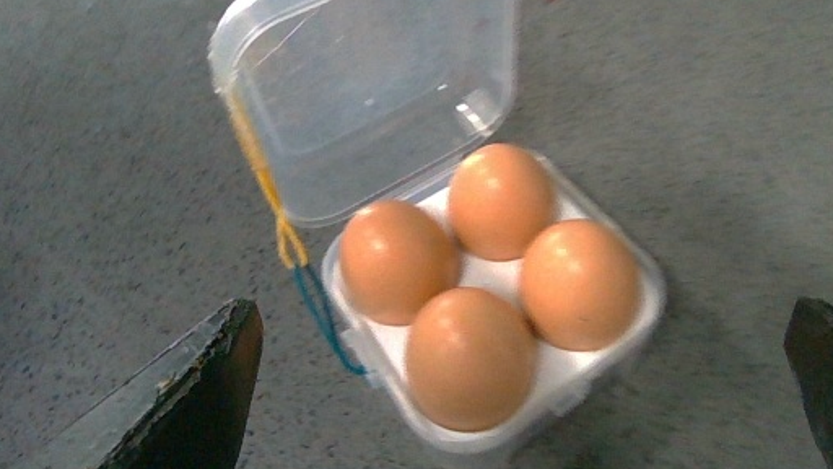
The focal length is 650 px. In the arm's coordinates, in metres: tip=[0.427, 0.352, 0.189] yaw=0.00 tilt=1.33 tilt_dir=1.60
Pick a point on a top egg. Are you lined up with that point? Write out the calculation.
Top egg: at (500, 196)
Spot straight below the gripper: below the picture
Offset right in the picture ~ -0.002 m
Offset up in the picture ~ 0.107 m
Picture right, in the arm's axes = (cos(yaw), sin(yaw)) = (cos(0.00), sin(0.00)) = (1.000, 0.000)
Picture up, in the arm's axes = (-sin(yaw), cos(yaw)) = (0.000, 1.000)
Move = offset right * picture right + offset up * picture up = -0.002 * (1.000, 0.000) + 0.107 * (0.000, 1.000) = (-0.002, 0.107) m
Target = tip + move = (0.427, 0.352) + (-0.002, 0.107) = (0.425, 0.459) m
Distance to move = sqrt((-0.002)**2 + 0.107**2) = 0.107 m
Lined up (within 0.02 m)? 0.107 >= 0.02, so no
